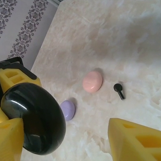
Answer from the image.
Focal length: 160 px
How far should the end effector advance along its axis to be level with the purple closed case at (68, 109)?
Projected onto the approach axis, the distance from the fingertips to the purple closed case at (68, 109) comes to 21.5 cm.

Distance from the jaw tips to the pink closed case at (92, 81) along the approach axis?
In the pointing direction, the distance still to close between the jaws and the pink closed case at (92, 81) is 21.8 cm.

How much left-right adjustment before the fingers are lined up with the pink closed case at (92, 81)?
Relative to the jaws, the side-to-side position of the pink closed case at (92, 81) is 5.6 cm to the right.

lateral offset of the purple closed case at (68, 109) from the gripper fingers?
The side offset from the fingertips to the purple closed case at (68, 109) works out to 0.5 cm to the right.

